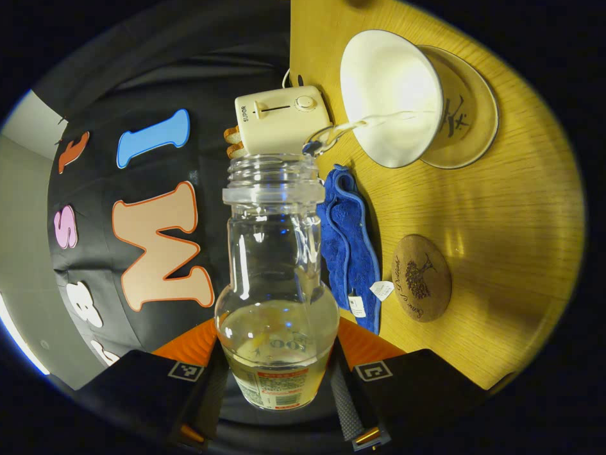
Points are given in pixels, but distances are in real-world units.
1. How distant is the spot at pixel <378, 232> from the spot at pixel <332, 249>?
7.9 cm
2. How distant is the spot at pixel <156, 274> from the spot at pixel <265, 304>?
51.7 cm
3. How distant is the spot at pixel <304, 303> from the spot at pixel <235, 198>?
5.6 cm
